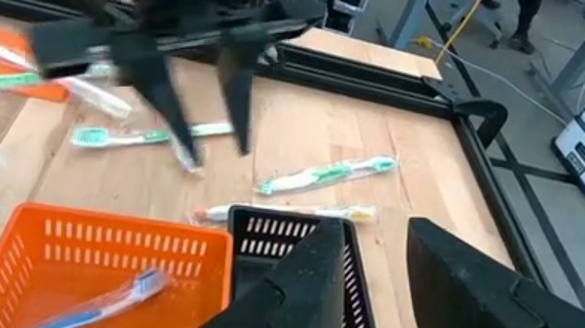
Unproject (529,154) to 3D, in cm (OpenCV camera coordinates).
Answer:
(122.3, -5.0, 240.2)

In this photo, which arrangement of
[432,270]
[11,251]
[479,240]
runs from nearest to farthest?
[432,270] < [11,251] < [479,240]

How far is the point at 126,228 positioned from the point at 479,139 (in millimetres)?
500

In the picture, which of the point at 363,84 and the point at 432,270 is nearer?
the point at 432,270

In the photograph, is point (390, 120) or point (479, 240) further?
point (390, 120)

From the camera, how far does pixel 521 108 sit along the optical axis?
2.766 metres

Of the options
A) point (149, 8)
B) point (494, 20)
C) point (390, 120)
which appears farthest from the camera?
point (494, 20)

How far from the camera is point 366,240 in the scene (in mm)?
491

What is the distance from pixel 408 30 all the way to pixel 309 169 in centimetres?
233.9

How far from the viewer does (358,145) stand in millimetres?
609

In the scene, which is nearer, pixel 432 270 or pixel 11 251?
pixel 432 270

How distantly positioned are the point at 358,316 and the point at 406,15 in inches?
98.36

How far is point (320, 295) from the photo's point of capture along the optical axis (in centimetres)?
6.8

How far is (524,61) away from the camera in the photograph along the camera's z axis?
3318 millimetres

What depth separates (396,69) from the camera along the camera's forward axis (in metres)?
0.761

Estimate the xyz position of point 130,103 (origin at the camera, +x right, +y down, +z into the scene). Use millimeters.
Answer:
(-177, -67, 542)

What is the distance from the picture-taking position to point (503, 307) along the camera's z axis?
0.063m

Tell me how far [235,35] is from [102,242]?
188 millimetres

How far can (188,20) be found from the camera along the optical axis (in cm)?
29.4

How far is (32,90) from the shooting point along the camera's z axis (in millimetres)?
512

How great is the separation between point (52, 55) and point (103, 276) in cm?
19.2

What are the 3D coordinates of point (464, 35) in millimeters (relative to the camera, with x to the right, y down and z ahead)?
(1240, -928, 3359)

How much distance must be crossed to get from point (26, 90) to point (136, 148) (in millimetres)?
130
